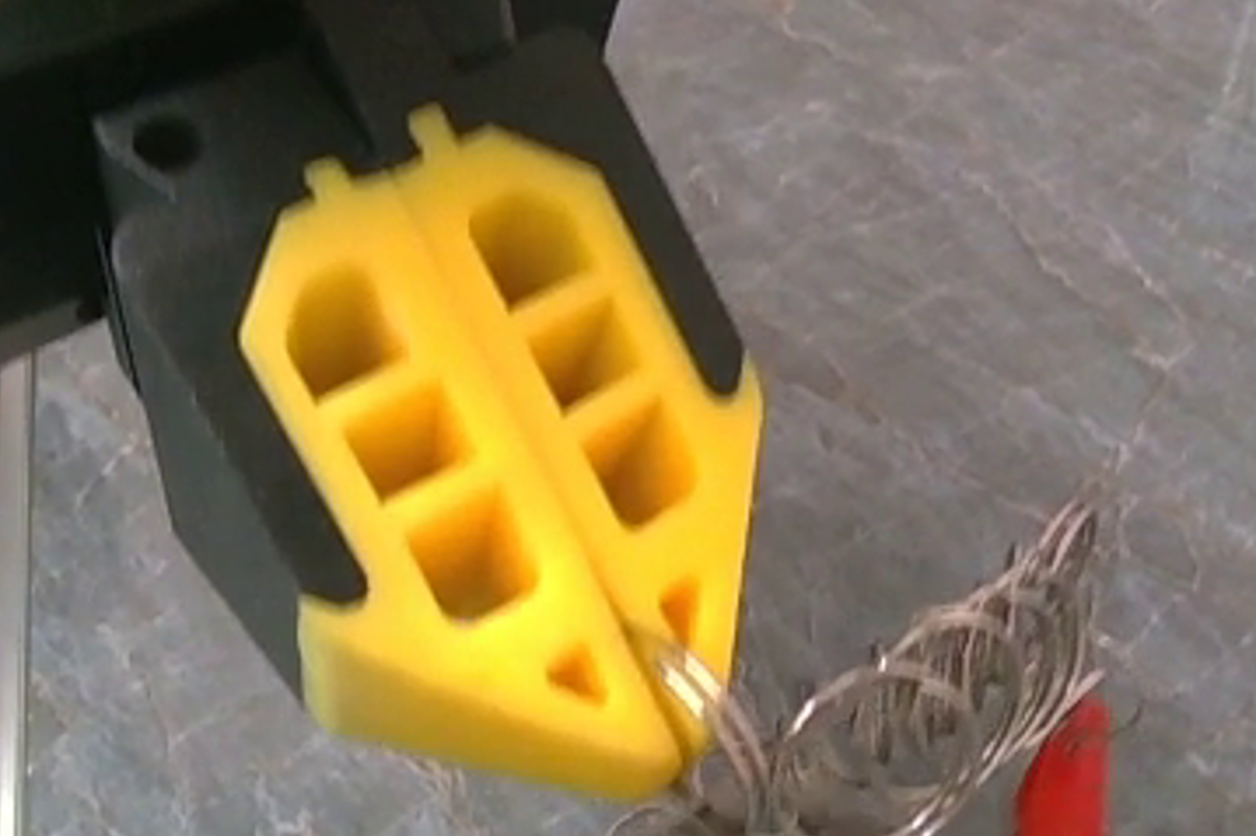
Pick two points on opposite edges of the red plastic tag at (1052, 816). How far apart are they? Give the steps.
Real span ~ 1.6 cm
Opposite edges: (1015, 814), (1102, 819)
Span in the image = sqrt((1102 - 1015)**2 + (819 - 814)**2) = 87 px
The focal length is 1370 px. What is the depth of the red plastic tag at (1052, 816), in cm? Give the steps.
Distance from the camera = focal length * real span / span in the image = 1370 * 1.6 / 87 = 25.2 cm
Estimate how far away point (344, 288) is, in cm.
12.4
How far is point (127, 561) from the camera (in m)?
0.33
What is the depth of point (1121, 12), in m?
0.50
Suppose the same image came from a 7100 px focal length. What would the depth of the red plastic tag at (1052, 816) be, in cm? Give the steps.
Distance from the camera = focal length * real span / span in the image = 7100 * 1.6 / 87 = 130.6 cm
